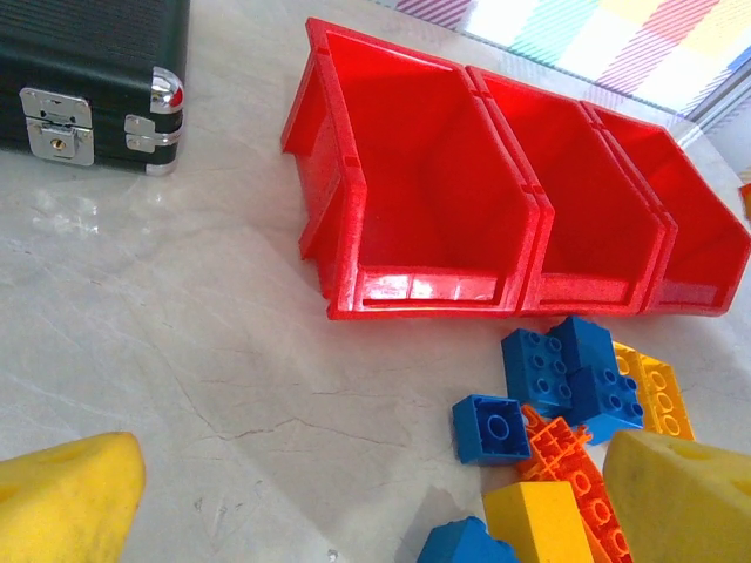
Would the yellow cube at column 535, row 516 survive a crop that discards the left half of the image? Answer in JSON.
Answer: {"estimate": "yes"}
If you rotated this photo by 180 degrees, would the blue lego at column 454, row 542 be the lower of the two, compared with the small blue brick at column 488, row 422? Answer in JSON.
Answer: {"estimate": "no"}
